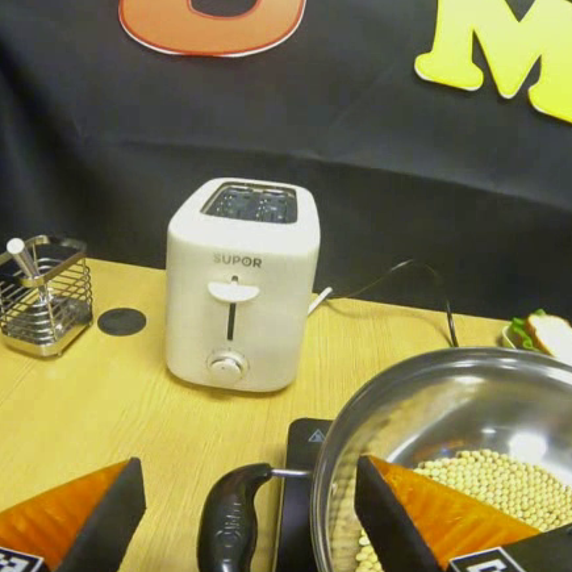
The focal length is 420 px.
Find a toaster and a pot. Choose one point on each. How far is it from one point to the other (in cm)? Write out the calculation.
Toaster: at (245, 226), depth ~ 30.3 cm
Pot: at (472, 397), depth ~ 24.9 cm
Offset across the image ~ 20.4 cm
Depth offset = 30.3 - 24.9 = 5.4 cm
Total distance = sqrt(offset across the image**2 + depth offset**2) = sqrt(20.4**2 + 5.4**2) = 21.1 cm
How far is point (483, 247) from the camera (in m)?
0.594
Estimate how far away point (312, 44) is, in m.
0.480
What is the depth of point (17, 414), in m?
0.274
